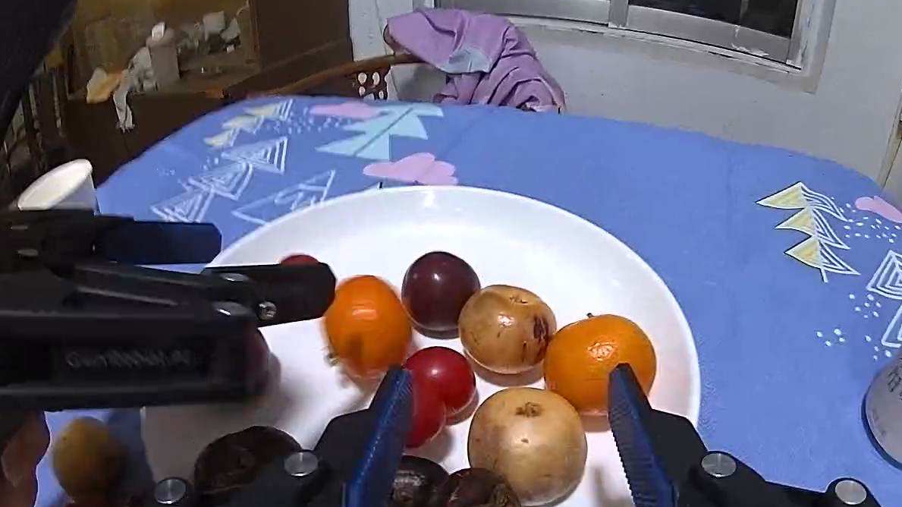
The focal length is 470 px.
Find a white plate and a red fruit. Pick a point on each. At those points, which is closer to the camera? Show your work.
White plate: at (529, 244), depth ≈ 27.8 cm
Red fruit: at (440, 370), depth ≈ 18.2 cm
Depths: 18.2 < 27.8
Closer to the camera: red fruit
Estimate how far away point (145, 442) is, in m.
0.131
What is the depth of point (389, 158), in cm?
40.6
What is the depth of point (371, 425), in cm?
9.0
